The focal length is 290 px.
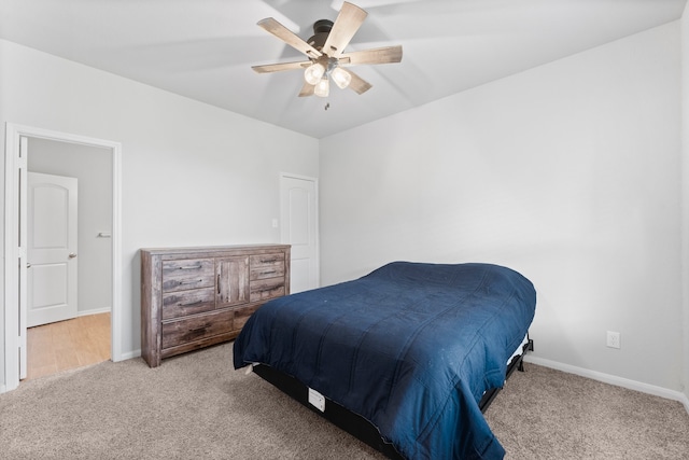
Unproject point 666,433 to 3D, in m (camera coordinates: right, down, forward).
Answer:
(1.90, 1.20, 1.73)

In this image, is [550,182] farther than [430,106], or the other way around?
[430,106]

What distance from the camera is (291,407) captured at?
6.58 ft

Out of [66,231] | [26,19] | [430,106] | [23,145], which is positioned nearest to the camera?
[26,19]

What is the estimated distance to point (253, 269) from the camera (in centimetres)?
332

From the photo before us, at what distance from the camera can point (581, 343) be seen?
2.45 metres

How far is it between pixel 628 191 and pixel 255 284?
3488 millimetres

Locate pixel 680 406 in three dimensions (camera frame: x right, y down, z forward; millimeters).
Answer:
(2272, 1192, 1989)

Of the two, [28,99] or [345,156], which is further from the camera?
[345,156]

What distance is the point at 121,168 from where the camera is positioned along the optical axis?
9.18 ft

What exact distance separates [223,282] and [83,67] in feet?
7.51

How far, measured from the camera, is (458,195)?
318 cm

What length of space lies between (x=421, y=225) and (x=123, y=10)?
3.15m

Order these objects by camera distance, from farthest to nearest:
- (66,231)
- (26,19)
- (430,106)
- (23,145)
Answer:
(66,231) > (430,106) > (23,145) > (26,19)

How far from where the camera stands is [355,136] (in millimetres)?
4145

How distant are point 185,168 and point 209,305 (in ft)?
4.94

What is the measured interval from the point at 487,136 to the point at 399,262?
5.12 ft

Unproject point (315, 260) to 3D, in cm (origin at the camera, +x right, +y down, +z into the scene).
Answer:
(-44, 47, 458)

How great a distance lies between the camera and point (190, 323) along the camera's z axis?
2.86 metres

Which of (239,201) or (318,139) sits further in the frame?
(318,139)

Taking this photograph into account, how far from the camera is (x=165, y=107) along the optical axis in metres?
3.08

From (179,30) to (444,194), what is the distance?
2790 millimetres

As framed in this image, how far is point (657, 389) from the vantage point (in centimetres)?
214
